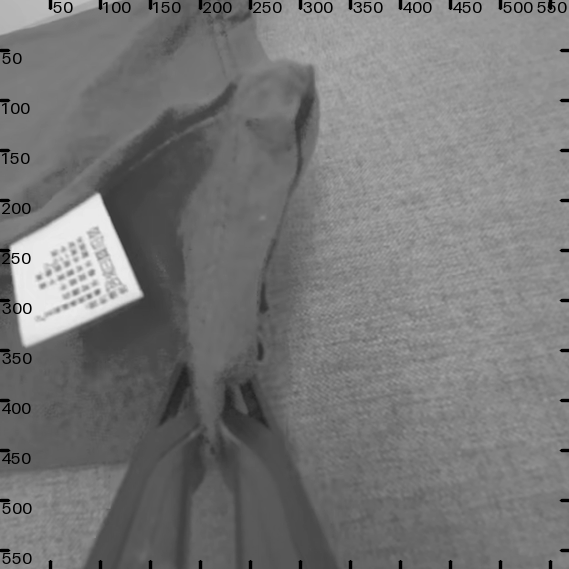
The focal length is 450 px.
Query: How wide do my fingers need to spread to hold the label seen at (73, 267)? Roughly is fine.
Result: 3 cm
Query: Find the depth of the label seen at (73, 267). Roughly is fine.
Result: 10 cm
